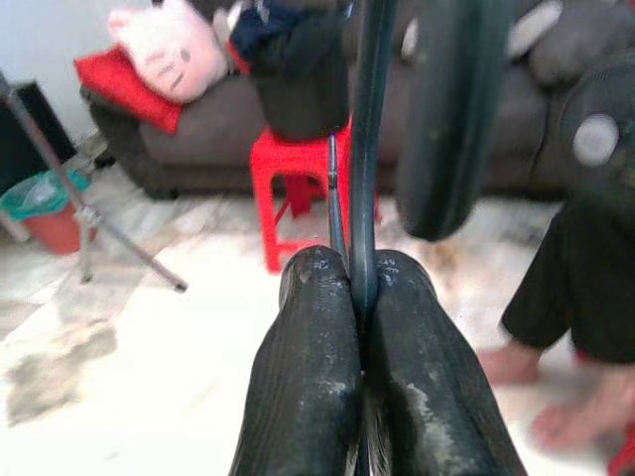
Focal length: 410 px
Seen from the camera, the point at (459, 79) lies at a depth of 2.9 in.
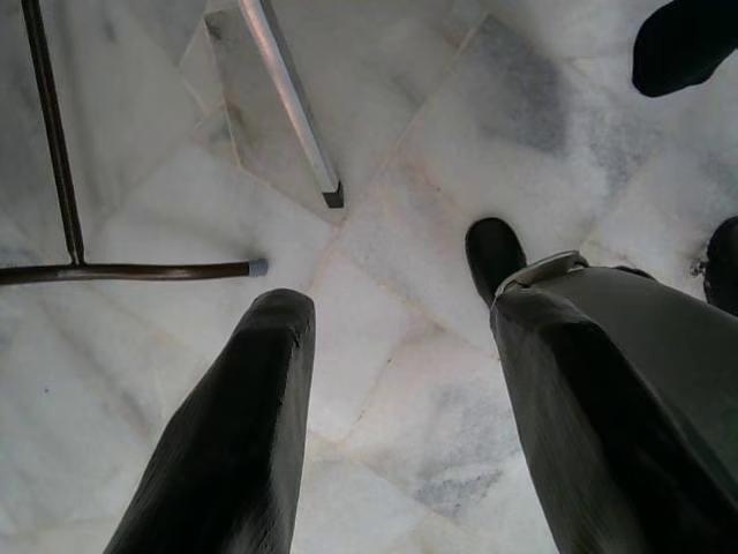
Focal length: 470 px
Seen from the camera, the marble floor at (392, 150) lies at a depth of 24.8 in.
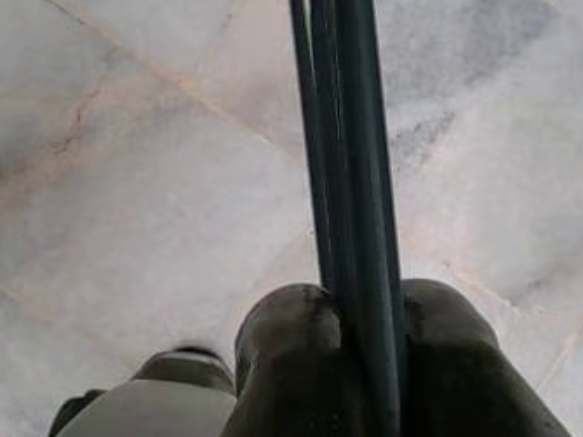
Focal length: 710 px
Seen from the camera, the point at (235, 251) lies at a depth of 24.6 in.
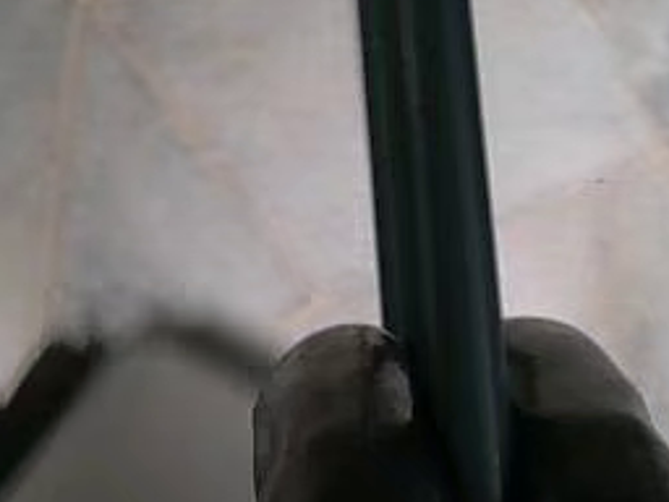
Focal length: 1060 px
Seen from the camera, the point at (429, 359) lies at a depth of 2.9 in.
